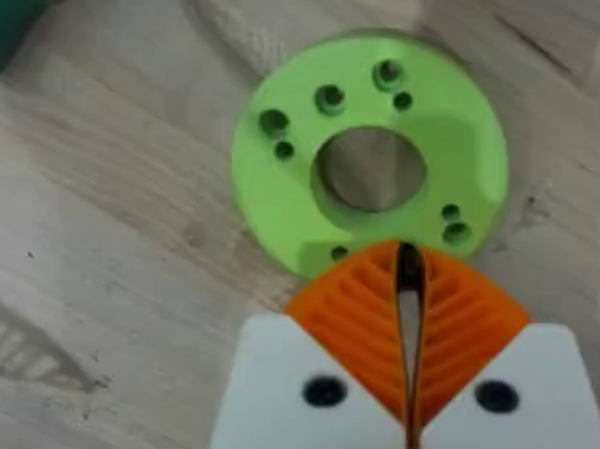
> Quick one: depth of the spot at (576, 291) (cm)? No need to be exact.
21
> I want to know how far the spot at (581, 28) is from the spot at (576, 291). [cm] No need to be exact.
10
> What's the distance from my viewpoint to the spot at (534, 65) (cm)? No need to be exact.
19
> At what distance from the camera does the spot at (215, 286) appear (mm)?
240
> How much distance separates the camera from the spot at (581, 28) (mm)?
179
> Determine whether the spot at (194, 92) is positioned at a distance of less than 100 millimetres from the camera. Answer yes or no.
no
